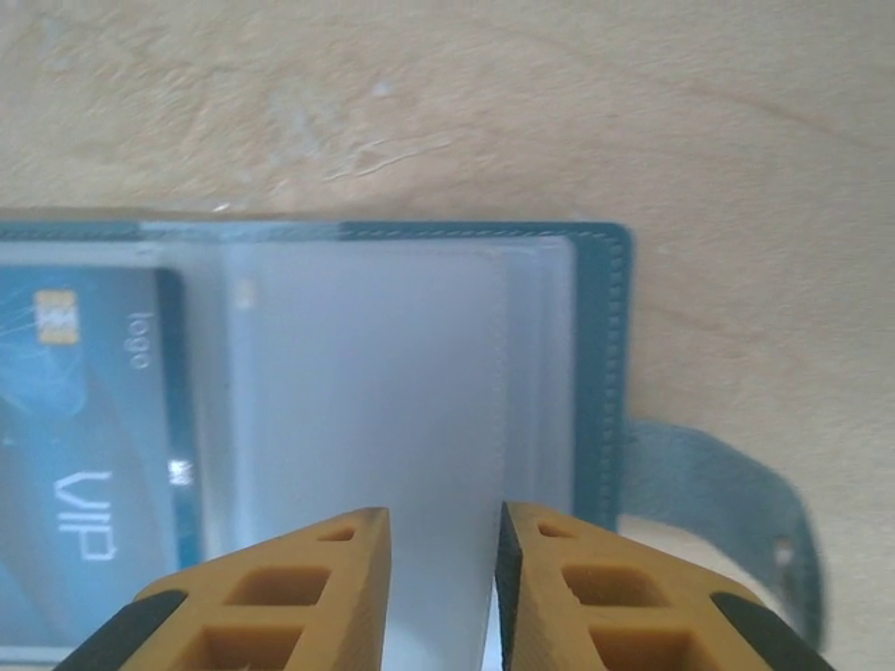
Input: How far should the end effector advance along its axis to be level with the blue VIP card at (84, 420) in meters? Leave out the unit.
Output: 0.026
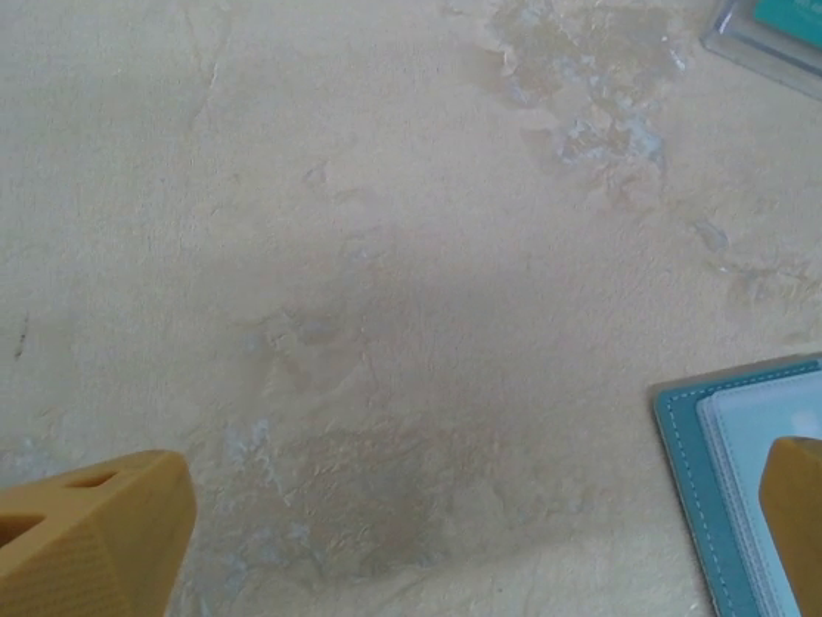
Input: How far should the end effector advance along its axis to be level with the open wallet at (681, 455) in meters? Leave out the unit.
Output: 0.066
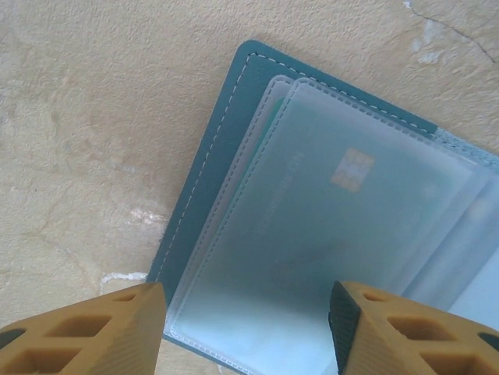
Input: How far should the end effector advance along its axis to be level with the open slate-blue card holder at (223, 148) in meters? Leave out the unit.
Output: 0.021
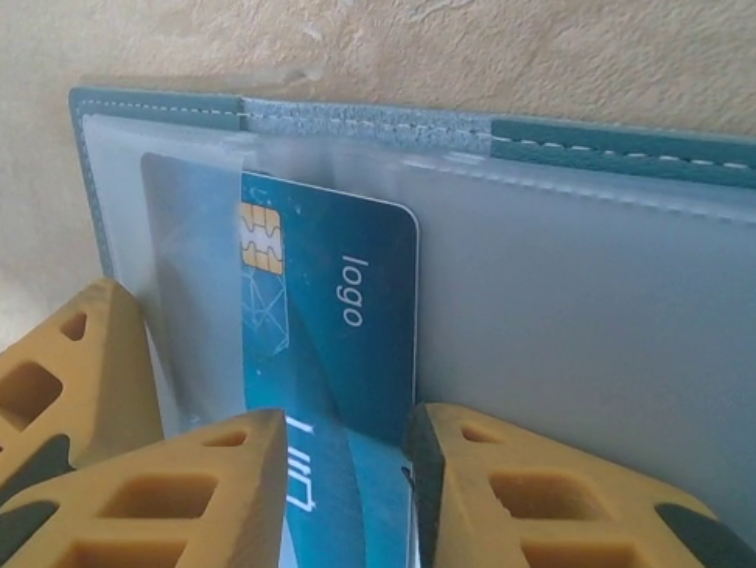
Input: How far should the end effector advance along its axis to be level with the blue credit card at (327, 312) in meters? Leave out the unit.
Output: 0.012
